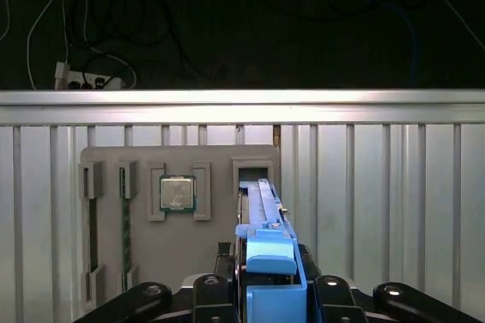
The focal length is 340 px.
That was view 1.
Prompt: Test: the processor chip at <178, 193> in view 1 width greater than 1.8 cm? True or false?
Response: true

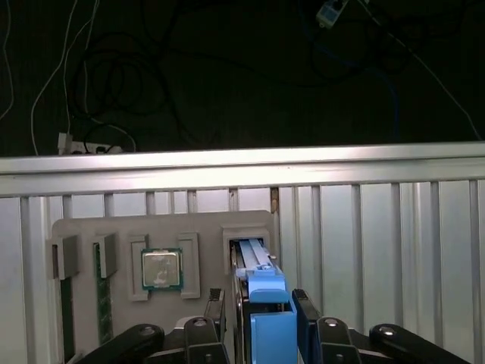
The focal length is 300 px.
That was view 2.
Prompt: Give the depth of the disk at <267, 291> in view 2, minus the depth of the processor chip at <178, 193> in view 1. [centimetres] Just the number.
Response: -21.3

